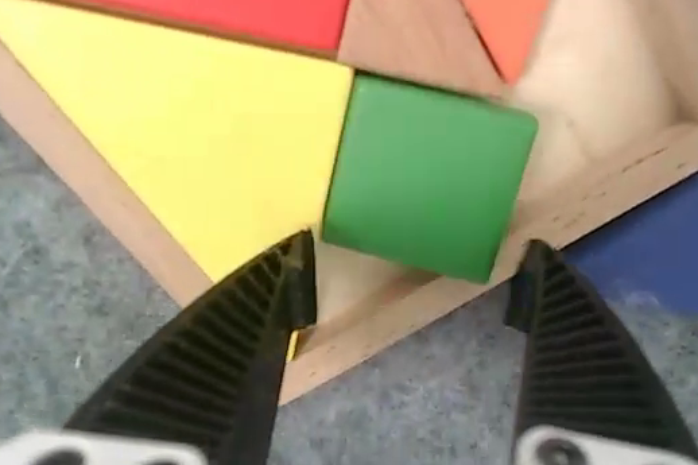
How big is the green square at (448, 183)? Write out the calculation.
Actual size ≈ 3.7 cm
Edges: (338, 154), (514, 201)
Size in the image = √((514 − 338)² + (201 − 154)²) = 182 px
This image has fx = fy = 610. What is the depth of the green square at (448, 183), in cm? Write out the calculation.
Depth = focal length × actual size ÷ size in the image = 610 × 3.7 ÷ 182 = 12.4 cm
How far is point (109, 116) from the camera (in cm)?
11.7
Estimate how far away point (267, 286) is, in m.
0.109
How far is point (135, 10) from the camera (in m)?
0.113
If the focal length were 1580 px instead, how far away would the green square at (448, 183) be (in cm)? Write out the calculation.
Depth = focal length × actual size ÷ size in the image = 1580 × 3.7 ÷ 182 = 32.1 cm
